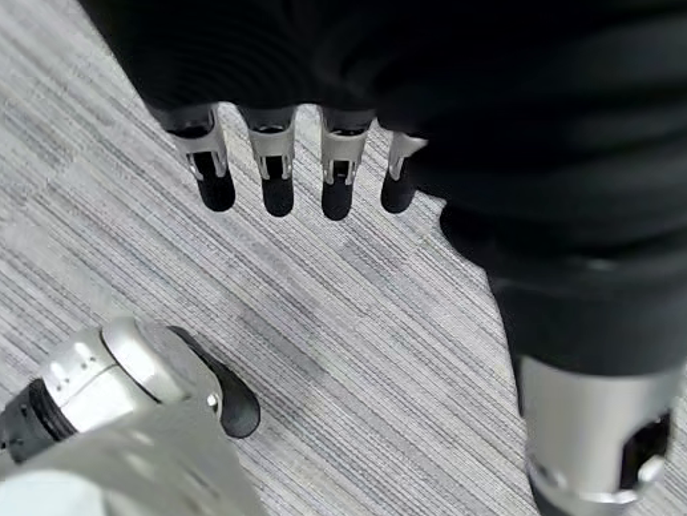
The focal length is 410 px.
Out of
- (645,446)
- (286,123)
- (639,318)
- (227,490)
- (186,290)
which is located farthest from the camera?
(186,290)

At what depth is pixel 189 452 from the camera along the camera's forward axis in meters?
0.235

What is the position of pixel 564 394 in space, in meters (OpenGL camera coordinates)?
(0.042, -0.026, -0.080)

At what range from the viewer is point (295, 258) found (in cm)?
58.4

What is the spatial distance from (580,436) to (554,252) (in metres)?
0.046

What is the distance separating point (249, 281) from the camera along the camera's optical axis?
570 millimetres

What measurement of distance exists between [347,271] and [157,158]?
30.3 centimetres

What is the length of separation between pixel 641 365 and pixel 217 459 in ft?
0.824

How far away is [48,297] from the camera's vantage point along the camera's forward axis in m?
0.531

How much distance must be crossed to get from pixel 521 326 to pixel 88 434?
22.7cm

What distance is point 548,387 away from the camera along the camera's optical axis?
0.082m

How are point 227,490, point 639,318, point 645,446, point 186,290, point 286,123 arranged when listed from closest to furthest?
point 639,318
point 645,446
point 286,123
point 227,490
point 186,290

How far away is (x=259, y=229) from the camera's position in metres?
0.578

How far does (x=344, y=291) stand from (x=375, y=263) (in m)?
0.061

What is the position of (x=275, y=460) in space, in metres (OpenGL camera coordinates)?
(-0.092, -0.276, -0.555)

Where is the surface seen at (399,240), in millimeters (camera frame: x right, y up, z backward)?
(82, 26, -613)

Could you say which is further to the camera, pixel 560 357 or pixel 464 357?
pixel 464 357

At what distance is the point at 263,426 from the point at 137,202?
347 mm

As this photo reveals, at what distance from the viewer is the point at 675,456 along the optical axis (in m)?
0.653

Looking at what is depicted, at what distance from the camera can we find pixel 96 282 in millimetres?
540

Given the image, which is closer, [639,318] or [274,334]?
[639,318]

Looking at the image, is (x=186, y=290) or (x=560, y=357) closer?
(x=560, y=357)

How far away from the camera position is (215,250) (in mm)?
566
